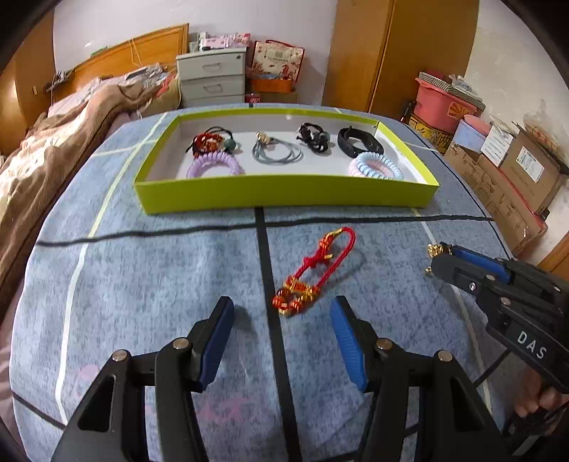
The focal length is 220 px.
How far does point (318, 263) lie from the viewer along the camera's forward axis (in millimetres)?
143

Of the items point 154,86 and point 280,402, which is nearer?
point 280,402

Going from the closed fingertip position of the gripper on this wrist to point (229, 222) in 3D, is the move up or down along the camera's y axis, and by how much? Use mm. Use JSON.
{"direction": "up", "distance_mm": 52}

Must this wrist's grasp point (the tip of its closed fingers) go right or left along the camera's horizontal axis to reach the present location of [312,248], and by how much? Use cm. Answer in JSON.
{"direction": "right", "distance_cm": 2.2}

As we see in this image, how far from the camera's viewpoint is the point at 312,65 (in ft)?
4.101

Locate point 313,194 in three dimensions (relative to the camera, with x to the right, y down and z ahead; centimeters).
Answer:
(2.5, -3.9, 16.6)

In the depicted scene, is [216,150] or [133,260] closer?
[133,260]

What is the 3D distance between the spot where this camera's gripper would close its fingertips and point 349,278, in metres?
0.048

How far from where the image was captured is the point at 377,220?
0.574 ft

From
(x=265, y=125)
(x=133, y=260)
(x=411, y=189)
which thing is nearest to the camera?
(x=133, y=260)

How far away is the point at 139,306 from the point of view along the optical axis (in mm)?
115

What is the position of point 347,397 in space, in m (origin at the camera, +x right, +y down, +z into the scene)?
(0.036, 0.083, 0.094)

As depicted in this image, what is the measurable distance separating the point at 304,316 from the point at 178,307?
7.6cm

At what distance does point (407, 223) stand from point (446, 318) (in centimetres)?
9.3

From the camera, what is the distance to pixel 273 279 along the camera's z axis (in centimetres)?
13.6

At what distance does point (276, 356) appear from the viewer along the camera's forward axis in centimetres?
10.6

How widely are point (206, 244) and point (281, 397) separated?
10.8 cm

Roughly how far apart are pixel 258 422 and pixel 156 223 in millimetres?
156

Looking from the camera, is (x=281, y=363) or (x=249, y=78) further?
(x=249, y=78)

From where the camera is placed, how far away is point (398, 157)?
231mm

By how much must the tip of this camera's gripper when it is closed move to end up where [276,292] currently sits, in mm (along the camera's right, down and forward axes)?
(-3, -6, 0)

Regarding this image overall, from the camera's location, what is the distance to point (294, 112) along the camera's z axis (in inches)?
9.53

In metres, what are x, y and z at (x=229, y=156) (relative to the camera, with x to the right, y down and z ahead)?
(-0.049, -0.085, 0.194)

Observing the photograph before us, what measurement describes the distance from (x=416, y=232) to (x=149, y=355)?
0.699ft

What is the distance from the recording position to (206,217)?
0.162m

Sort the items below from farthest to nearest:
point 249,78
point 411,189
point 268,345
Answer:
point 249,78, point 411,189, point 268,345

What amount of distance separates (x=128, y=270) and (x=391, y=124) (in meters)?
0.457
